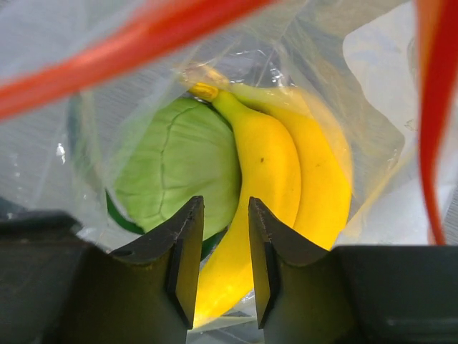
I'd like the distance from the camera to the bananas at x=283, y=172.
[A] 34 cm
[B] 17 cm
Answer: [B]
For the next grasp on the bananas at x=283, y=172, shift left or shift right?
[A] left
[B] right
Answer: [B]
